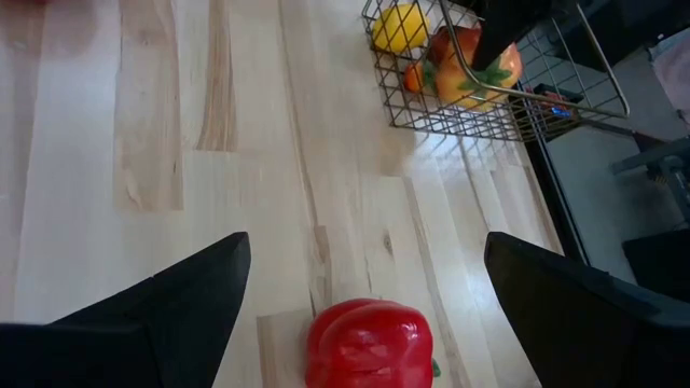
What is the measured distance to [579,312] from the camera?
0.250 ft

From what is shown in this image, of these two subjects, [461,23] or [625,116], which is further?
[461,23]

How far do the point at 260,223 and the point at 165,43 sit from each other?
16.9cm

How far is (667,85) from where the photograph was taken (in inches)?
133.91

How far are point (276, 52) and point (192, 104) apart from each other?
105 millimetres

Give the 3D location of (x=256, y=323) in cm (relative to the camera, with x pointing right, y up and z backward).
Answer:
(-6.1, -9.3, -24.5)

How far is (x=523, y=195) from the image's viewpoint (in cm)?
45.4

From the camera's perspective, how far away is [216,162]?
27.2 centimetres

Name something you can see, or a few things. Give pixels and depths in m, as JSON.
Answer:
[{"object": "red pepper", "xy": [369, 345], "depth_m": 0.210}]

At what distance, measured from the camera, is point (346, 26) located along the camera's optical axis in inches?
15.88

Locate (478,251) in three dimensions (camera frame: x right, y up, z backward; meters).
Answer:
(0.146, -0.065, -0.377)

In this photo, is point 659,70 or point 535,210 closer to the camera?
point 535,210

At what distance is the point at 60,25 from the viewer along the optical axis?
25.2 centimetres

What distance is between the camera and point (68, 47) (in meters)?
0.249

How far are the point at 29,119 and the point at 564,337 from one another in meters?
0.301

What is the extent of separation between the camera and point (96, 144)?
23.6 cm

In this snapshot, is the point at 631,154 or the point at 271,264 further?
the point at 631,154

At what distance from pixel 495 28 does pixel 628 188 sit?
2952mm
